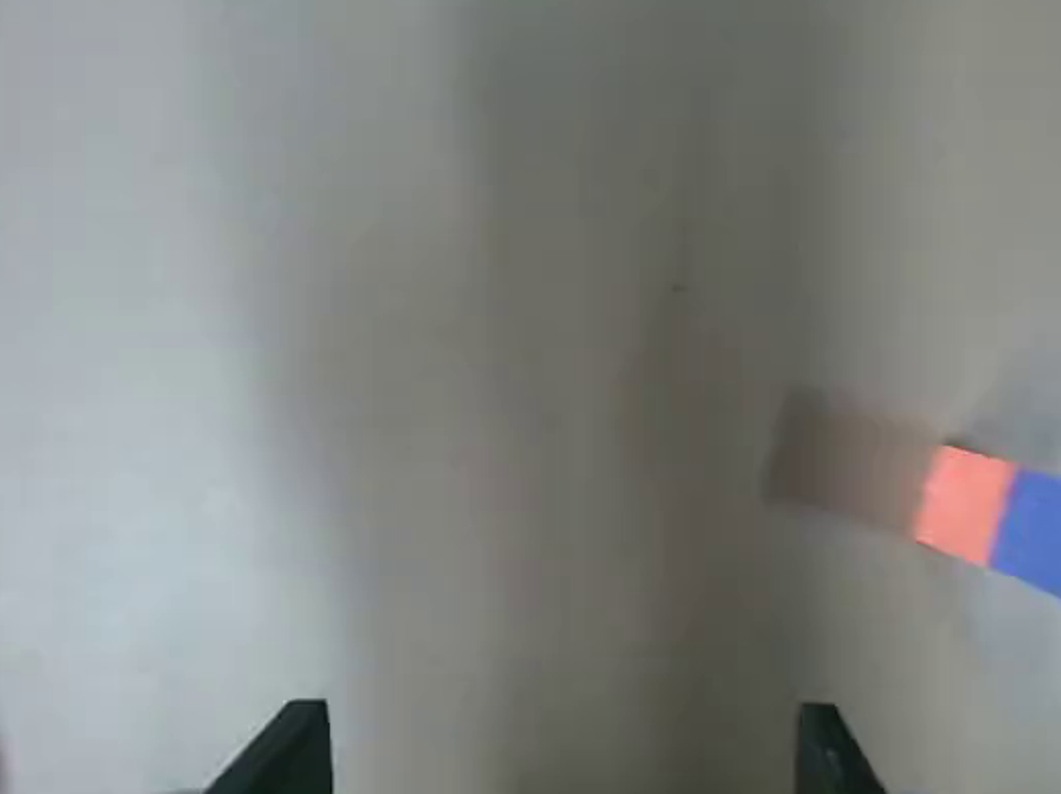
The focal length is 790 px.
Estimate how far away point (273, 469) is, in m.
0.38
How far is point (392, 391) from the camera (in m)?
0.39
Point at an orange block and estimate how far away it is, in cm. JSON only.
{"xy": [966, 487], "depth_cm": 47.5}
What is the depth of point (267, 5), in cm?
33.7
